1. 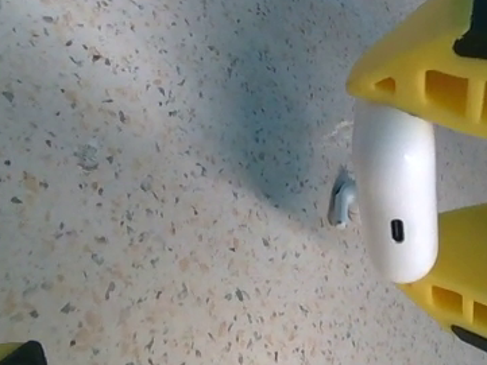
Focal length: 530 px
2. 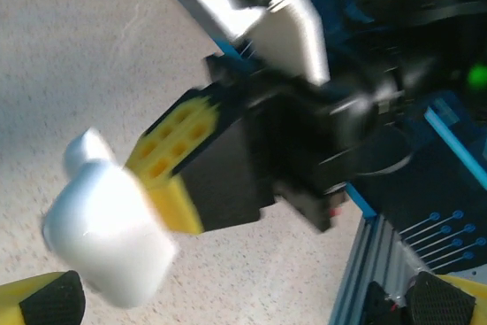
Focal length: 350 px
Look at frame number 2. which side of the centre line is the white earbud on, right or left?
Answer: left
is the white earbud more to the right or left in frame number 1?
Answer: right
